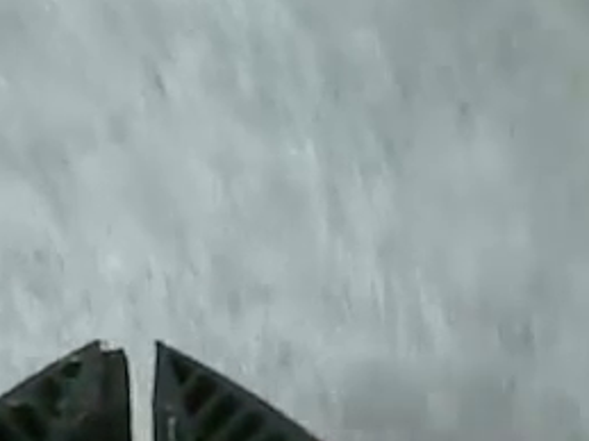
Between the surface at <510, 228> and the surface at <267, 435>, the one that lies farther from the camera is the surface at <510, 228>.
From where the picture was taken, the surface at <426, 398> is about 0.220 m away.
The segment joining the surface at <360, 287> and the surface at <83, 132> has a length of 0.064 m.
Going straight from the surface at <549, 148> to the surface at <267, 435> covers 0.117 m.
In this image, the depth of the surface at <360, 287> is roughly 0.212 m.
